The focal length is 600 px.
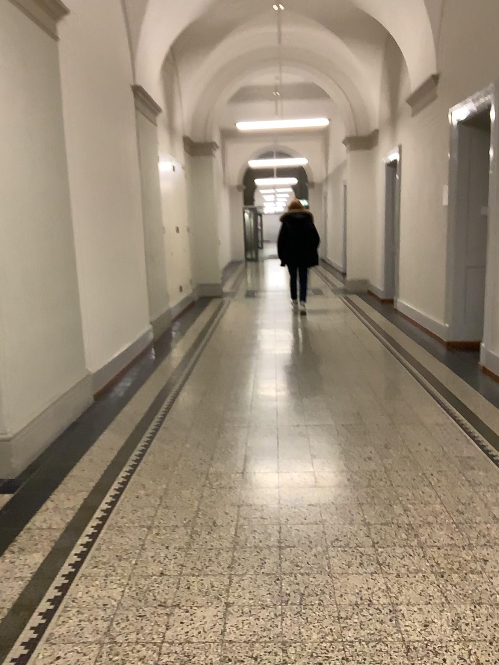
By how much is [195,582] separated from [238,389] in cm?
265

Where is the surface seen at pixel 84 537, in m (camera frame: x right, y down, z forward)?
(-0.75, 0.93, 2.76)

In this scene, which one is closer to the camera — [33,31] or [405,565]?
[405,565]

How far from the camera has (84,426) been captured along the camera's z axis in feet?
14.0

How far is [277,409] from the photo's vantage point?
4493 mm

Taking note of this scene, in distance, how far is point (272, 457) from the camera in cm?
365

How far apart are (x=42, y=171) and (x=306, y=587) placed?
3.15 meters

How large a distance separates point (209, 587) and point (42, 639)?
2.02ft

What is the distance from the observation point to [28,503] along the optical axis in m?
3.12

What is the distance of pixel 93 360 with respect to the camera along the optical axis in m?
5.01

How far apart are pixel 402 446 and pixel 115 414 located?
2.06 meters

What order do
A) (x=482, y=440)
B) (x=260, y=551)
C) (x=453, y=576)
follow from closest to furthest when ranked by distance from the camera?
(x=453, y=576)
(x=260, y=551)
(x=482, y=440)

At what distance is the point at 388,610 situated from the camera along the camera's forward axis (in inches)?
85.2

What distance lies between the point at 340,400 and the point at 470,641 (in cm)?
268

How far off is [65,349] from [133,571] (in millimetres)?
2288

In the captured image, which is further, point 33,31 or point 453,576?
point 33,31

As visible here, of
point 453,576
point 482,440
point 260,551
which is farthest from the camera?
point 482,440

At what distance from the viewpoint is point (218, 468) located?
3.50 metres

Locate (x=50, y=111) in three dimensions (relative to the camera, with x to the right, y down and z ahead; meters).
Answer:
(-1.40, -1.56, 4.24)

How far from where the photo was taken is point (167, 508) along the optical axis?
3023 millimetres

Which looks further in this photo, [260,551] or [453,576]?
[260,551]

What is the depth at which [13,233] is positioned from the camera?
11.6ft

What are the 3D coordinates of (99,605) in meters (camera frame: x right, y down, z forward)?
(-0.56, 1.01, 2.27)
